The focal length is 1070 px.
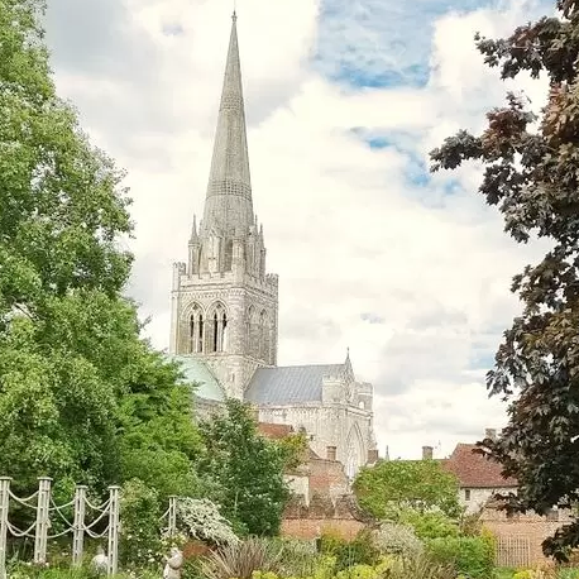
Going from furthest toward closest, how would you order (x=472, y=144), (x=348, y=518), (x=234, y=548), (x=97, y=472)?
1. (x=348, y=518)
2. (x=97, y=472)
3. (x=234, y=548)
4. (x=472, y=144)

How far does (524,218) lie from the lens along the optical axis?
10389 mm

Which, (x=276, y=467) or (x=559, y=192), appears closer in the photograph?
(x=559, y=192)

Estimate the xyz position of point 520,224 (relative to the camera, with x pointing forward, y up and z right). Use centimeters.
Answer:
(1050, 64, 227)

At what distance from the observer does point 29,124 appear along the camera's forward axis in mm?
24665

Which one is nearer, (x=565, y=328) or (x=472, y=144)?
(x=565, y=328)

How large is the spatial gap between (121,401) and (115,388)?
3291 mm

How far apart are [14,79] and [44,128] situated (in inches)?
71.7

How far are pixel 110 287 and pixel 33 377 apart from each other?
4.86 metres

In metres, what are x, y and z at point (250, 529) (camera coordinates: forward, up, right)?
(31.86, -7.14, -1.15)

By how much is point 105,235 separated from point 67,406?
441cm

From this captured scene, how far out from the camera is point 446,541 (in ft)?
102

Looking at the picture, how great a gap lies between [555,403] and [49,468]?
1553 cm

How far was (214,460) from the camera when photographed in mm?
34684

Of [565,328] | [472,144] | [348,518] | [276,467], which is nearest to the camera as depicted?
[565,328]

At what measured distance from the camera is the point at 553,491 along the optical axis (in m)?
10.2

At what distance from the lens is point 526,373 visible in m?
10.0

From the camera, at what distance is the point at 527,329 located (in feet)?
35.9

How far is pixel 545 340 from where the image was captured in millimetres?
9730

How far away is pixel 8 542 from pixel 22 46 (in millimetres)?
11357

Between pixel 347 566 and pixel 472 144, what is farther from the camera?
pixel 347 566

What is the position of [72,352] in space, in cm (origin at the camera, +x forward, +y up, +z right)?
(2344, -136, -464)

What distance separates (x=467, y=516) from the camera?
38076 mm
